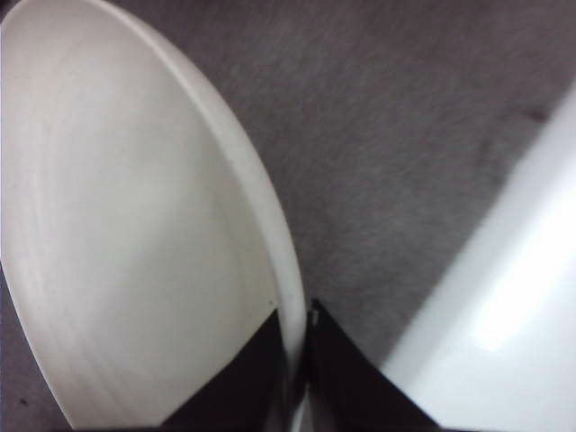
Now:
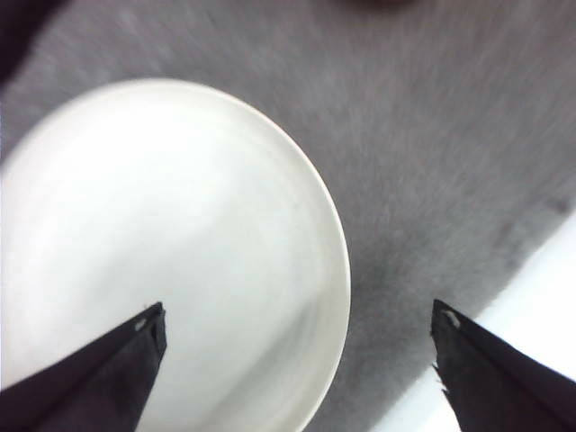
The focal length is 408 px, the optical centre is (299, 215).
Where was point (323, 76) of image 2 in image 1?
[279, 26]
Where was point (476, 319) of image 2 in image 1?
[469, 243]
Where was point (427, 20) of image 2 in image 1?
out of view
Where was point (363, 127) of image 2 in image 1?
[327, 70]
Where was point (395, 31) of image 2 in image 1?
out of view
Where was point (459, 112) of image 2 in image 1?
[420, 37]
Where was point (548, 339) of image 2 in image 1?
[543, 249]
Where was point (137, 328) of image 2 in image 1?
on the gripper
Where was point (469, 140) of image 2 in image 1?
[435, 64]
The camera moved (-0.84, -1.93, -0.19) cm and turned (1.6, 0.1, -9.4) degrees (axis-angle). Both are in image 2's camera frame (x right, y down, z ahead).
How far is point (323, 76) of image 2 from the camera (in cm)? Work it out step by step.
Same point in image 1: (279, 26)
Lens distortion: small
Without the rotation = (279, 26) rotated by (-1.6, -0.1, 9.4) degrees = (308, 39)
Shift in y = 39 − 76 = -37 px
Pixels from centre = 39 − 215 = -176 px
Depth = (focal length × move down − pixels from centre × move ahead) ÷ shift = (408 × (-1.93) − (-176) × (-0.19)) ÷ (-37) = (-787.44 − 33.44) ÷ (-37) = -820.88 ÷ (-37) = 22.2 cm
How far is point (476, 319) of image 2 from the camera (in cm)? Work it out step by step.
Same point in image 1: (469, 243)
Lens distortion: small
Without the rotation = (469, 243) rotated by (-1.6, -0.1, 9.4) degrees = (461, 282)
Shift in y = 282 − 319 = -37 px
Pixels from centre = 282 − 215 = 67 px
Depth = (focal length × move down − pixels from centre × move ahead) ÷ shift = (408 × (-1.93) − 67 × (-0.19)) ÷ (-37) = (-787.44 − (-12.73)) ÷ (-37) = -774.71 ÷ (-37) = 20.9 cm
